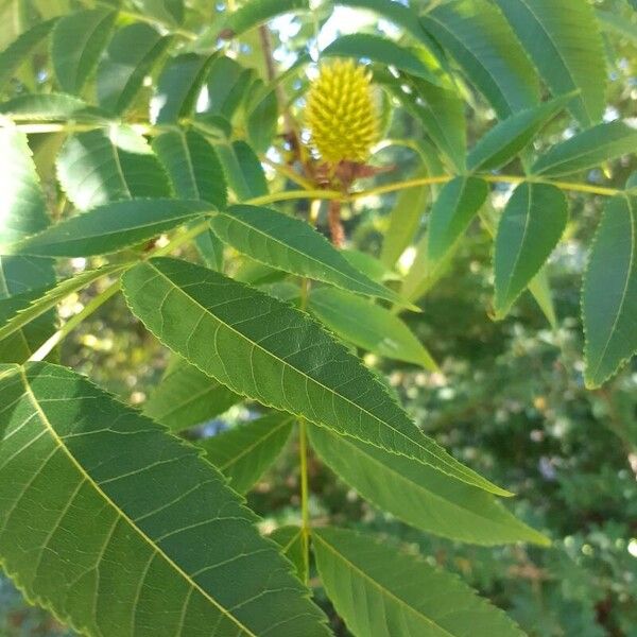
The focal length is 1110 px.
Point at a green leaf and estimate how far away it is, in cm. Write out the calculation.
Pixel: (275, 357)
Opposite edges: (128, 271), (504, 494)
Size in the image = sqrt((504 - 128)^2 + (494 - 271)^2) = 437 px
Real size: about 9.0 cm
Depth = focal length * real size / size in the image = 1110 * 9.0 / 437 = 22.9 cm
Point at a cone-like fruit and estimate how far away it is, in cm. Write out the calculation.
Pixel: (342, 113)
Opposite edges: (340, 59), (344, 159)
Size in the image = sqrt((344 - 340)^2 + (159 - 59)^2) = 100 px
Real size: about 3.0 cm
Depth = focal length * real size / size in the image = 1110 * 3.0 / 100 = 33.3 cm
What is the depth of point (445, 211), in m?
0.290
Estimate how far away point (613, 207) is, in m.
0.287
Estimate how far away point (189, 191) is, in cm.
29.3
